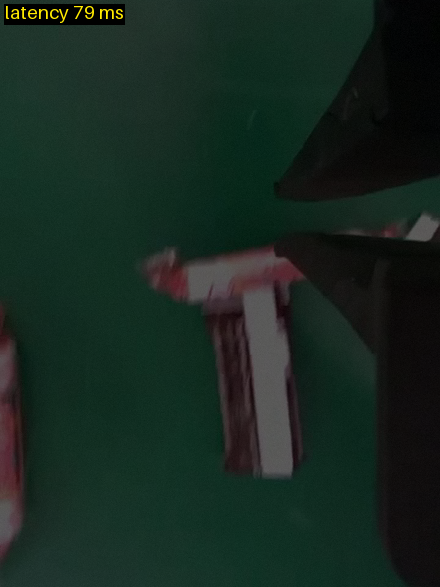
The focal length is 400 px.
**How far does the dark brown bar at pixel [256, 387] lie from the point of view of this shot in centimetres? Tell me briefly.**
Approximately 14.1 cm.

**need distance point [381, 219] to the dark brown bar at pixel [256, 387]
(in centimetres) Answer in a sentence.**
It comes to 7.7 cm.

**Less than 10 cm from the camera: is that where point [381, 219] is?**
No

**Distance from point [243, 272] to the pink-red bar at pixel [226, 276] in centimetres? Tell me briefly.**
About 0.6 cm apart.

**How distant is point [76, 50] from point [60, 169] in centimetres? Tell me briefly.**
Around 4.0 cm.

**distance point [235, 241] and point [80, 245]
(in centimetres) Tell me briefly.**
About 5.4 cm, straight-line.

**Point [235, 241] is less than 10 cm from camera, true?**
No

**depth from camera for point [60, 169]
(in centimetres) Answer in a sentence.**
Its depth is about 13.0 cm.

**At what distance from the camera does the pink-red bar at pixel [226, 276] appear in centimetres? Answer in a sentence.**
It's about 13.4 cm away.

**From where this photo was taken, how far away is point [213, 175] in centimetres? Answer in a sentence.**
The depth is 13.7 cm.

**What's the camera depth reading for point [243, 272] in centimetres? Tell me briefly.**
About 13.4 cm from the camera.

